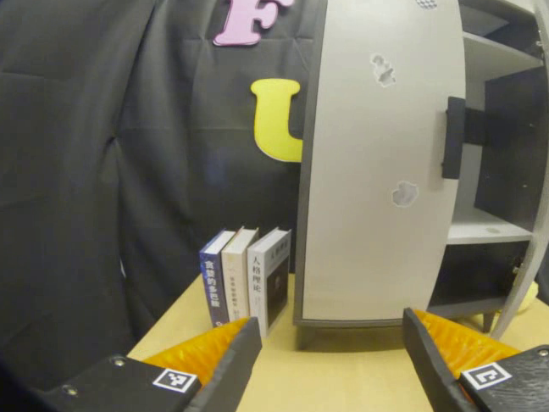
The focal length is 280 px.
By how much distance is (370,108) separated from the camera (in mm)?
390

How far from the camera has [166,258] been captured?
1.008 m

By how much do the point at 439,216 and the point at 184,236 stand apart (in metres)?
0.871

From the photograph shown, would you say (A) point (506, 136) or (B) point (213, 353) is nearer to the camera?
(B) point (213, 353)

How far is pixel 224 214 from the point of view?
3.221 feet

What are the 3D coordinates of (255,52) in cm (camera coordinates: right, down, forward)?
(-10.0, -64.4, 86.5)

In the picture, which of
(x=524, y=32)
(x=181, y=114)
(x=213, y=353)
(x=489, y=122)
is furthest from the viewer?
(x=181, y=114)

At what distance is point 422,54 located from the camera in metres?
0.345

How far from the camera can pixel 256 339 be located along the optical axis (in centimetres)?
15.2

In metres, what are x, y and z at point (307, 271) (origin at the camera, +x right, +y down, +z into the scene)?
(0.058, 0.138, 0.485)

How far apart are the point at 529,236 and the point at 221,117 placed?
1.018m

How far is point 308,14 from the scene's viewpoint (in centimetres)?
83.0

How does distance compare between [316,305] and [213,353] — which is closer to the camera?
[213,353]

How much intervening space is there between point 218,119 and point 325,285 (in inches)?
28.77

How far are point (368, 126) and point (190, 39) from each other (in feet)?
2.941

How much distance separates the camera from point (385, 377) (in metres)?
0.440

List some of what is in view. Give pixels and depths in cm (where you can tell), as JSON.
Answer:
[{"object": "shoe cabinet", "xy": [380, 155], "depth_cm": 40.8}, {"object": "wooden table", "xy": [337, 392]}, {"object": "shelves", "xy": [486, 228], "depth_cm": 48.5}]

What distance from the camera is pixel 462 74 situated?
340 mm
